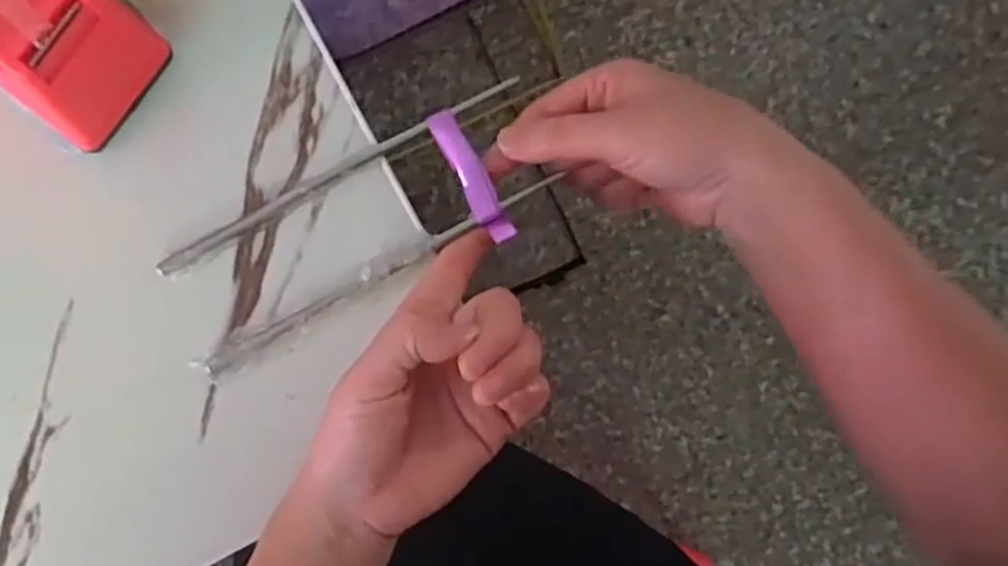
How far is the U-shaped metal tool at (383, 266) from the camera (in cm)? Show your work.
Opposite edges: (161, 274), (551, 81)
True span parallel to the image plane ≈ 19.7 cm
Span in pixels = √((551 − 161)² + (274 − 81)²) = 435 px
Focal length ≈ 770 px
Distance from the camera = focal length × true span ÷ span in pixels = 770 × 19.7 ÷ 435 = 34.9 cm
